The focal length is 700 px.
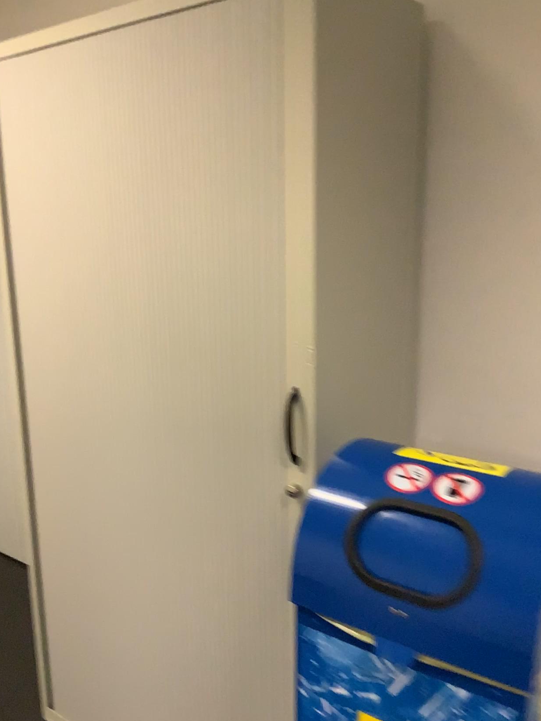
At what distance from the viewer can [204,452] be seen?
149 centimetres

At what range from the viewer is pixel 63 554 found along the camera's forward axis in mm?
1899

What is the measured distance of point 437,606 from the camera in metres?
0.95

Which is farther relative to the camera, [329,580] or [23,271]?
[23,271]

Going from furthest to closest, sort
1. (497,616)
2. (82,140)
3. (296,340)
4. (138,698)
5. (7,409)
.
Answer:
(7,409)
(138,698)
(82,140)
(296,340)
(497,616)

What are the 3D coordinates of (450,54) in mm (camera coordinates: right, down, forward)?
(375, -636, 1462)

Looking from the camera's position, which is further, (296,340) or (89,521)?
(89,521)

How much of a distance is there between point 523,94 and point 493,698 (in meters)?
1.10

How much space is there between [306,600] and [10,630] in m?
1.87

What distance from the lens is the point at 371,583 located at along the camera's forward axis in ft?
3.32

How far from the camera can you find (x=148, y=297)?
1.51 meters

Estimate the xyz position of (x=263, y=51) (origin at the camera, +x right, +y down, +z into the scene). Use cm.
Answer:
(-1, -54, 123)

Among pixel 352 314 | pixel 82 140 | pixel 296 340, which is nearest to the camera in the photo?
pixel 296 340

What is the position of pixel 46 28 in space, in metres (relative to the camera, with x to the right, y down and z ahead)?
(-0.51, -0.76, 1.61)

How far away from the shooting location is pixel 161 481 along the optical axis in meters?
1.59

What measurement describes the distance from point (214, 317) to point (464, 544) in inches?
26.7

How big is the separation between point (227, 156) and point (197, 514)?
758 millimetres

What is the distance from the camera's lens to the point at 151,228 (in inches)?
57.9

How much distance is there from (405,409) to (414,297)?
27cm

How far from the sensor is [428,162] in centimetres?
153

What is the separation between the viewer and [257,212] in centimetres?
130

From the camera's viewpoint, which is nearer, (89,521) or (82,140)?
(82,140)

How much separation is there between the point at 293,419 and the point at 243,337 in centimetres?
19
